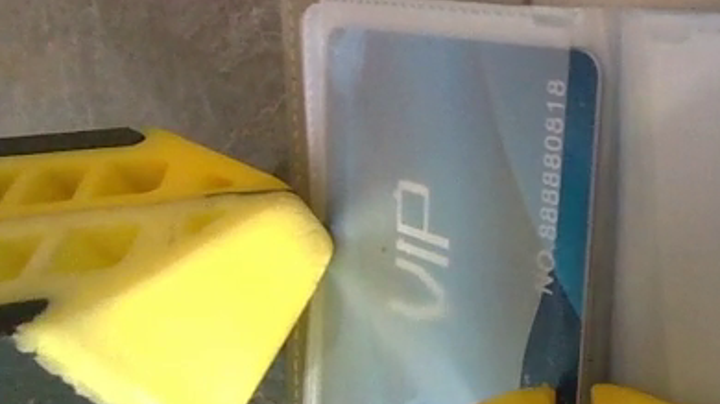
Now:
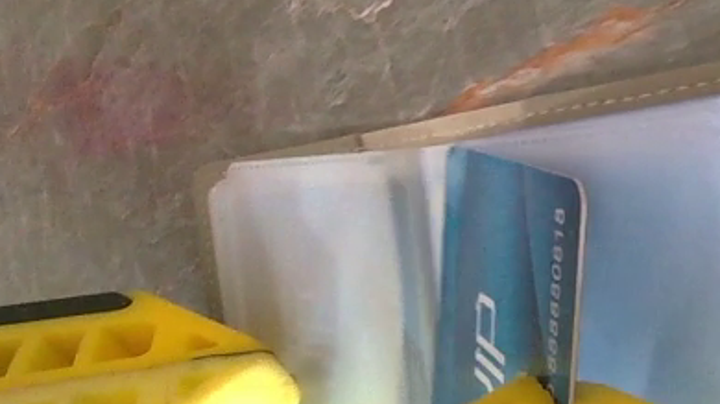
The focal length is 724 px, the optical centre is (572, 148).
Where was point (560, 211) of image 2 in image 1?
moved
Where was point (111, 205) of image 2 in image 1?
[172, 21]
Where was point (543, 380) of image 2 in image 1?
on the gripper
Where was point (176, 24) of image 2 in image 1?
out of view
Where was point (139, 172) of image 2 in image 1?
out of view
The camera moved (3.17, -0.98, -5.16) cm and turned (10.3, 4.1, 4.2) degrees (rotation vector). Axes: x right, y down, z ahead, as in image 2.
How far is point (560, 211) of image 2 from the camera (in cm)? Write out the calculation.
Match in image 1: it moved, so can't triangulate
Depth ~ 9.6 cm
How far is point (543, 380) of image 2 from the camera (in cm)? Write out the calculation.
Match in image 1: it moves with the camera, so can't triangulate
Depth ~ 9.2 cm
